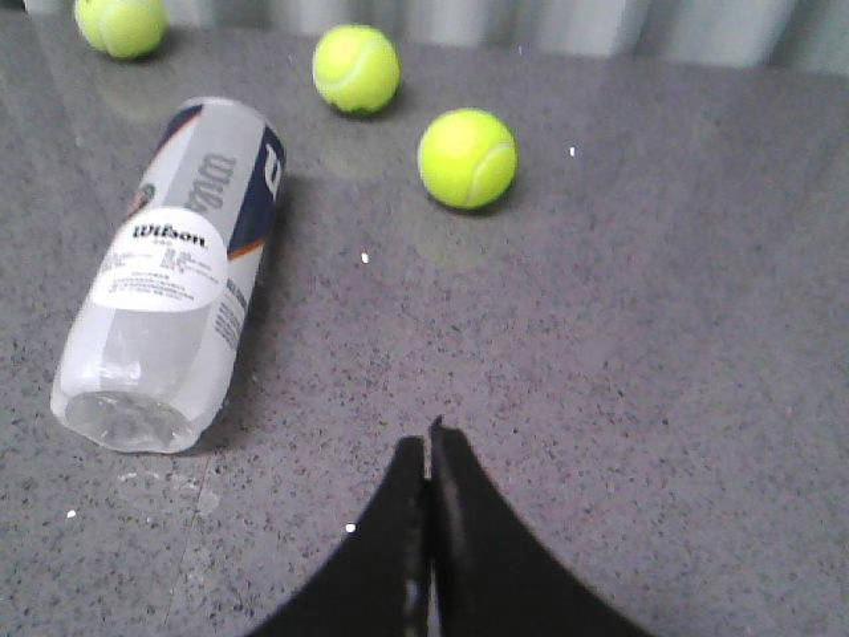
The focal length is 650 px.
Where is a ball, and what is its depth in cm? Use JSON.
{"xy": [467, 146], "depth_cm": 41.9}
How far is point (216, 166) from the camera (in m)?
0.362
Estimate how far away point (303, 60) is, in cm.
58.0
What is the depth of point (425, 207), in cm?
45.9
